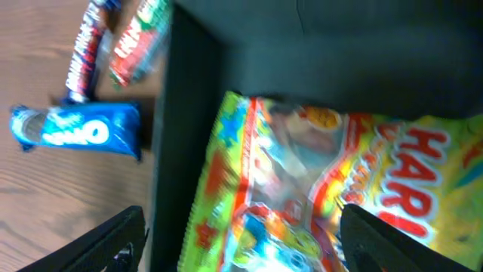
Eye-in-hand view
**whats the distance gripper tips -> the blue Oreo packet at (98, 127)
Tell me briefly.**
Estimated at 0.196 meters.

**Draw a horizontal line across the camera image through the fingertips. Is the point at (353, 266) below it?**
Yes.

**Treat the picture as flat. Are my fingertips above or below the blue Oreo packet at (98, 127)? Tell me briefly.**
The fingertips appear below the blue Oreo packet at (98, 127) in the picture.

